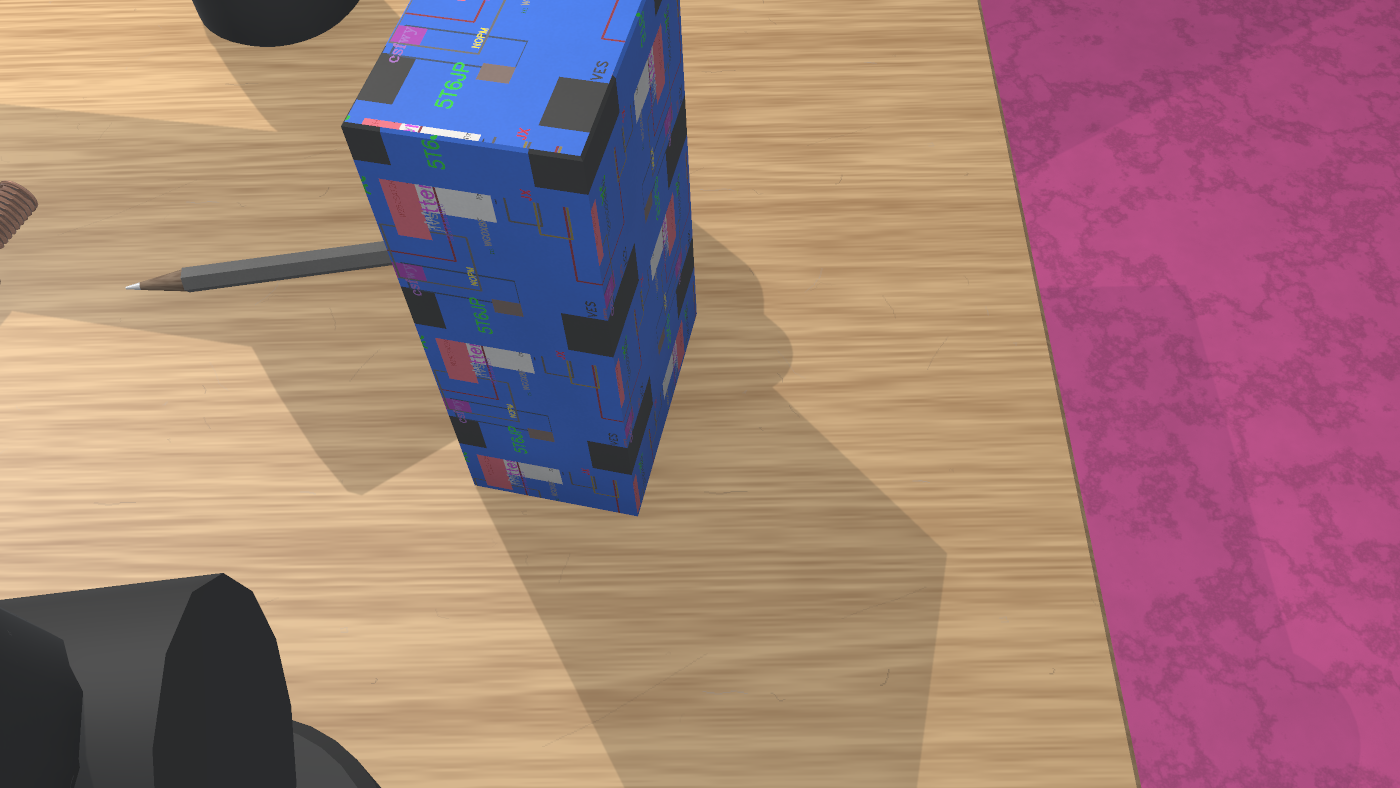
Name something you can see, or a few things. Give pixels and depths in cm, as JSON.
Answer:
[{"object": "box", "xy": [539, 229], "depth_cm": 29.4}]

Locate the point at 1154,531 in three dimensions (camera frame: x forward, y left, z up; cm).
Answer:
(131.4, -49.3, -14.9)

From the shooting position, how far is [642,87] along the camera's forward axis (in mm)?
313

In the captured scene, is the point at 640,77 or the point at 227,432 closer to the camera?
the point at 640,77

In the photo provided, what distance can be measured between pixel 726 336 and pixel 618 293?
5.10 inches

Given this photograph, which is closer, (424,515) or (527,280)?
(527,280)

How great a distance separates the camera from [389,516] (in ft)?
1.357

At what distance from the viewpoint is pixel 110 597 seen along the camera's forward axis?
23.1 centimetres

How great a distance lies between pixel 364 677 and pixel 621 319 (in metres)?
0.146

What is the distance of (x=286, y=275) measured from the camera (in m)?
0.468

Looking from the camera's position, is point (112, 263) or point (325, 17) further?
point (325, 17)

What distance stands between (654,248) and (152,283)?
8.75 inches

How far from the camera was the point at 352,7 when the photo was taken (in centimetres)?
55.7

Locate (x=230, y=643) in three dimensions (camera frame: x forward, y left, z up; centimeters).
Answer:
(24.3, 9.4, -5.0)

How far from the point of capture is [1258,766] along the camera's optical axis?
117.0cm

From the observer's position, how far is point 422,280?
324 mm

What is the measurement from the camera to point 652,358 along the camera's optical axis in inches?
15.26

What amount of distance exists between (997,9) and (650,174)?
63.50 inches
